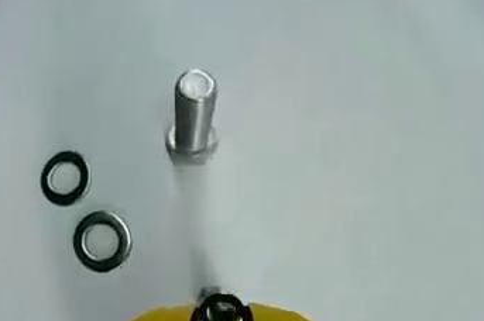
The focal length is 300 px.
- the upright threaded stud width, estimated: 2.1cm
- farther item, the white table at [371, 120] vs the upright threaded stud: the white table
